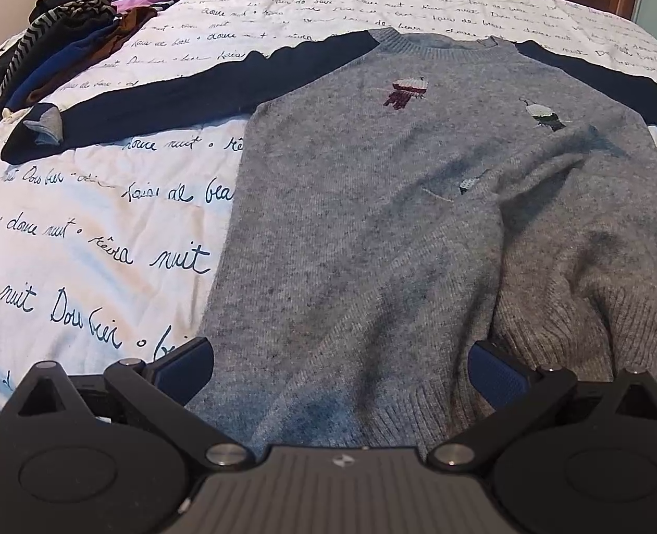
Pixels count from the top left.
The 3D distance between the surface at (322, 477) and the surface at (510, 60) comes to 50.6 centimetres.
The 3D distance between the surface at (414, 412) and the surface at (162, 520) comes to 13.8 centimetres.
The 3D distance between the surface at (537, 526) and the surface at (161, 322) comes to 21.2 centimetres.
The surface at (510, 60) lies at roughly 40.1 centimetres from the camera.
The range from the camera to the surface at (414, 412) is 16.3 centimetres.
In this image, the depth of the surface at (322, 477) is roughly 5.6 centimetres.
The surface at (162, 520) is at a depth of 4.4 centimetres.
